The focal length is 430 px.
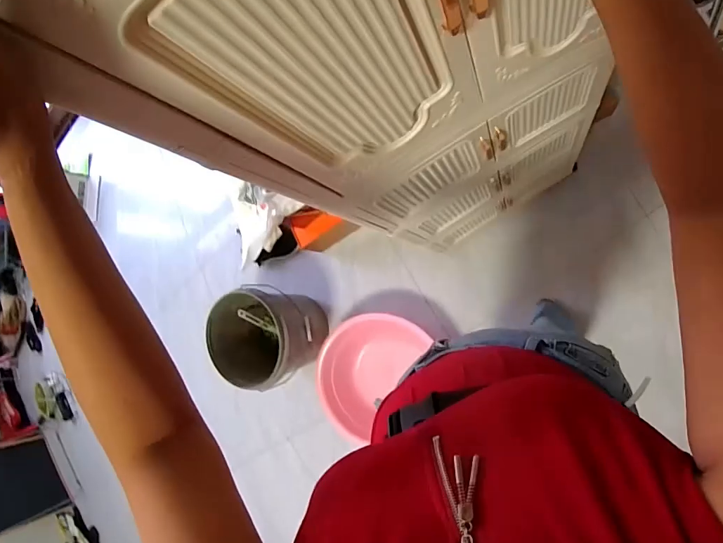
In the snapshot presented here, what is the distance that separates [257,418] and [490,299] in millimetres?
1050

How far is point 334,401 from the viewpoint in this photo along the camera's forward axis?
1424 mm

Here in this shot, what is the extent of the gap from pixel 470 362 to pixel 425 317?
1052 millimetres

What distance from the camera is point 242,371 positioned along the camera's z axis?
4.533 feet

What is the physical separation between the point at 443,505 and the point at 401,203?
0.574 m

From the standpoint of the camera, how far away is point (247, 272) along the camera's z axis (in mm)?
1690

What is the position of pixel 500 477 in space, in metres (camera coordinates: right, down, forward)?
(0.077, 0.126, 0.231)

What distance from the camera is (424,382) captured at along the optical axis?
0.420 m

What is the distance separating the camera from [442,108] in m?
0.483

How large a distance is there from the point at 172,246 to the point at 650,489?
1.997 meters

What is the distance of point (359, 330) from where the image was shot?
1.459 m

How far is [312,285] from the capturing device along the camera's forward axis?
1628 mm

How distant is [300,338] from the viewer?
1342 millimetres

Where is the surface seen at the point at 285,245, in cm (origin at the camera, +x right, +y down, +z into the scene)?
(-28.0, -9.2, 156.2)

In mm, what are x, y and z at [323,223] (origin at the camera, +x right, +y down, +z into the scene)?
(-130, -157, 1436)

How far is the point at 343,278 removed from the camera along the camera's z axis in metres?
1.564
